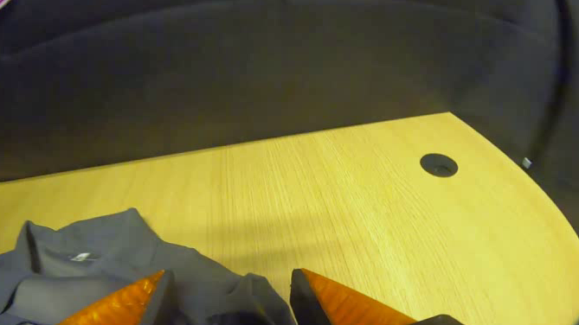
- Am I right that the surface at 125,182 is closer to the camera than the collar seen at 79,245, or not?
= no
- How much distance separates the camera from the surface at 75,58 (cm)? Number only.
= 22.8
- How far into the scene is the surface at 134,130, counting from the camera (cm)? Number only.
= 34.2
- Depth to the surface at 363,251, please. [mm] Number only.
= 253
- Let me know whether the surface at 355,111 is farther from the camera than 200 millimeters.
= yes
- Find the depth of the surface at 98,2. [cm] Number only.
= 18.9
